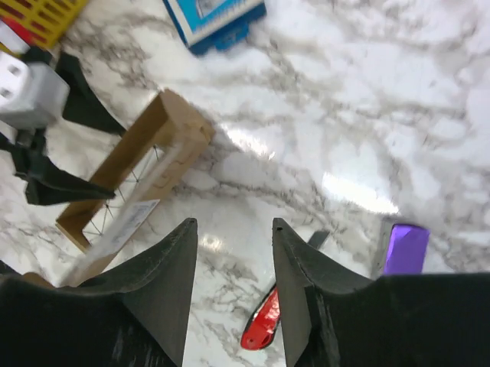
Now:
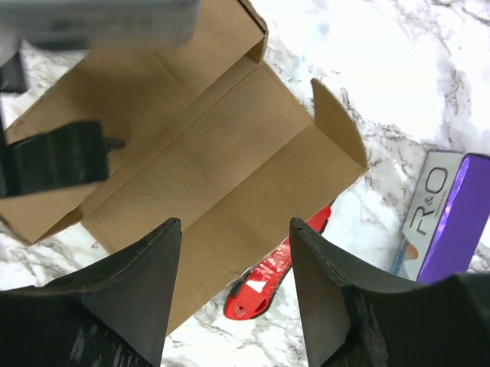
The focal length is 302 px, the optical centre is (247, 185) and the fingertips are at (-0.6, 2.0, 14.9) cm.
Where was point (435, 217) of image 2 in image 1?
[382, 271]
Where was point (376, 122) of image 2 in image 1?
[338, 200]
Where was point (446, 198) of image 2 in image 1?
[385, 255]
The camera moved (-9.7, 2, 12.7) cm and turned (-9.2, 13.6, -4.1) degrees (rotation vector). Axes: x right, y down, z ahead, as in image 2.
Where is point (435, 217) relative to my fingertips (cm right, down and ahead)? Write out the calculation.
Match in image 1: (382, 271)
Lens distortion: small
Corrected for the turn = (382, 271) rotated by (9.2, -13.6, 4.1) degrees = (296, 222)
Disparity in x = 296 - 435 = -139 px
Pixels from centre = 296 - 247 = 49 px
Depth = (focal length · move right - pixels from centre · move ahead) / disparity = (302 · (-9.7) - 49 · 12.7) / (-139) = (-2929.4 - 622.3) / (-139) = -3551.7 / (-139) = 25.6 cm
Right of the camera ≈ 16.2 cm
Down from the camera ≈ 2.8 cm
From the fingertips = (right, down, depth) - fingertips = (16.2, 2.8, 25.6) - (-0.6, 2.0, 14.9) = (16.8, 0.8, 10.7) cm
Would the fingertips close on that exact spot? no
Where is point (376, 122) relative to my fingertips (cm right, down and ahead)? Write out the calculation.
Match in image 1: (338, 200)
Lens distortion: small
Corrected for the turn = (338, 200) rotated by (9.2, -13.6, 4.1) degrees = (264, 155)
Disparity in x = 264 - 376 = -112 px
Pixels from centre = 264 - 247 = 17 px
Depth = (focal length · move right - pixels from centre · move ahead) / disparity = (302 · (-9.7) - 17 · 12.7) / (-112) = (-2929.4 - 215.9) / (-112) = -3145.3 / (-112) = 28.1 cm
Right of the camera = (x - centre x) · depth / focal length = (376 - 247) · 28.1 / 302 = 12.0 cm
Down from the camera = (y - centre y) · depth / focal length = (122 - 185) · 28.1 / 302 = -5.9 cm
From the fingertips = (right, down, depth) - fingertips = (12.0, -5.9, 28.1) - (-0.6, 2.0, 14.9) = (12.6, -7.9, 13.2) cm
Would the fingertips close on that exact spot? no
